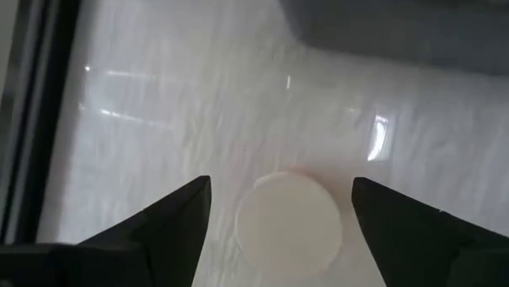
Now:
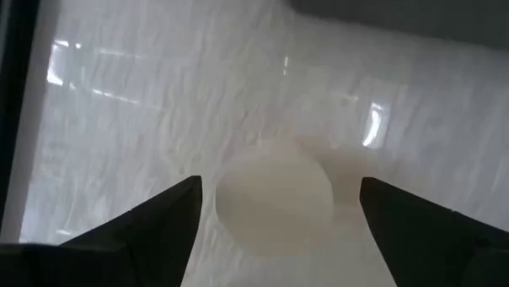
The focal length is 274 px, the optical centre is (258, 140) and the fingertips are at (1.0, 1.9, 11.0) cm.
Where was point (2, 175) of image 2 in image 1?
[37, 198]
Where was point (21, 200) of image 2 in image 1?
[55, 221]
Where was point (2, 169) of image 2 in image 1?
[37, 193]
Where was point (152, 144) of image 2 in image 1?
[176, 168]
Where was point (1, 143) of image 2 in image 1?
[36, 168]
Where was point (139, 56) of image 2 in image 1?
[162, 83]
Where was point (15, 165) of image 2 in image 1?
[49, 186]
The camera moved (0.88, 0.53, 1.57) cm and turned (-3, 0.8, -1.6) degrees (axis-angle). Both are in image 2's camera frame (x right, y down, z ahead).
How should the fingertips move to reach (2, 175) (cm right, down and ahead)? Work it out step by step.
Match in image 1: (37, 198)
Lens distortion: small
With the camera's turn undone = (37, 198) rotated by (3, -0.8, 1.6) degrees = (31, 178)
Disparity in x = 31 - 2 = 29 px
Pixels from centre = 31 - 258 = -227 px
Depth = (focal length * move right - pixels from centre * move ahead) / disparity = (274 * 0.88 - (-227) * 1.57) / 29 = (241.12 - (-356.39)) / 29 = 597.51 / 29 = 20.6 cm
Right of the camera: about -19.5 cm
Down from the camera: about 2.7 cm
Offset = (right, down, depth) - fingertips = (-19.5, 2.7, 20.6) - (1.0, 1.9, 11.0) = (-20.5, 0.8, 9.6) cm
Between the fingers? no
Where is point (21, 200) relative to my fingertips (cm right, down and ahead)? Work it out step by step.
Match in image 1: (55, 221)
Lens distortion: small
With the camera's turn undone = (55, 221) rotated by (3, -0.8, 1.6) degrees = (50, 201)
Disparity in x = 50 - 21 = 29 px
Pixels from centre = 50 - 258 = -208 px
Depth = (focal length * move right - pixels from centre * move ahead) / disparity = (274 * 0.88 - (-208) * 1.57) / 29 = (241.12 - (-326.56)) / 29 = 567.68 / 29 = 19.6 cm
Right of the camera: about -17.2 cm
Down from the camera: about 4.4 cm
Offset = (right, down, depth) - fingertips = (-17.2, 4.4, 19.6) - (1.0, 1.9, 11.0) = (-18.2, 2.5, 8.6) cm
Between the fingers? no
